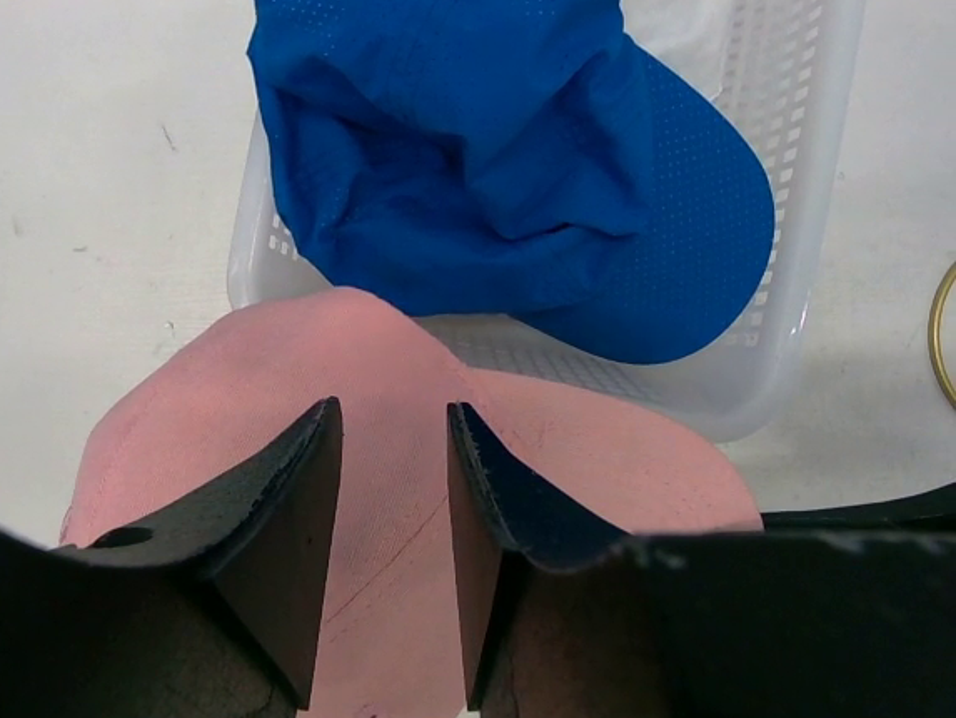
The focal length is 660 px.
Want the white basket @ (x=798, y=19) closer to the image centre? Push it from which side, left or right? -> Right
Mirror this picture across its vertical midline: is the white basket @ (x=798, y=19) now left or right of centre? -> Left
